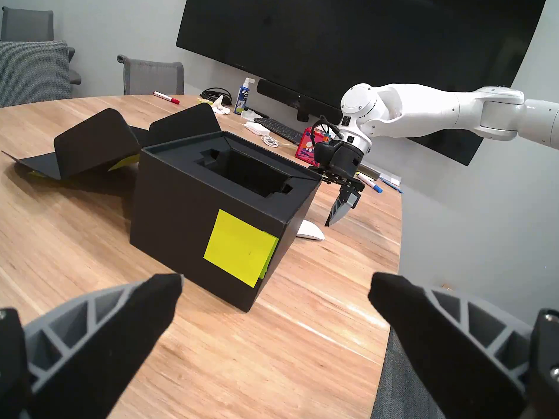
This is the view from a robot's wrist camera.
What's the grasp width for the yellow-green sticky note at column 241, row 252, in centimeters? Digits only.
8.1
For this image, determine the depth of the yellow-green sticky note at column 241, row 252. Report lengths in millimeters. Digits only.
348
